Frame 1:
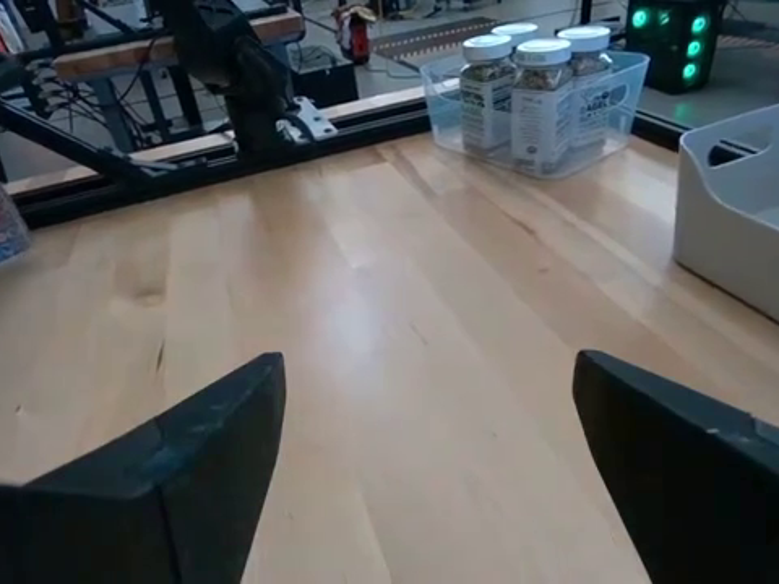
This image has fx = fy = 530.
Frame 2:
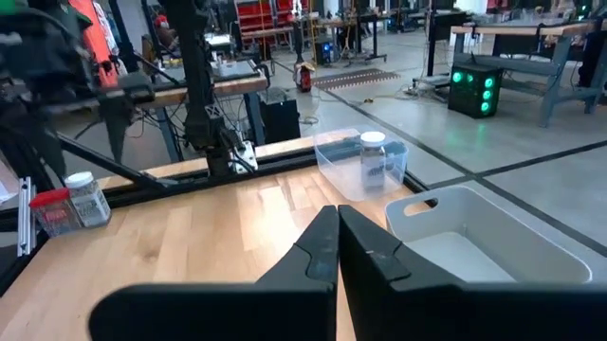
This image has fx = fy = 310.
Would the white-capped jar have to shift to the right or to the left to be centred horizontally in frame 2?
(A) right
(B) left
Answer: A
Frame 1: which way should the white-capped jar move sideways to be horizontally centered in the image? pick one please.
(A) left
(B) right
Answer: A
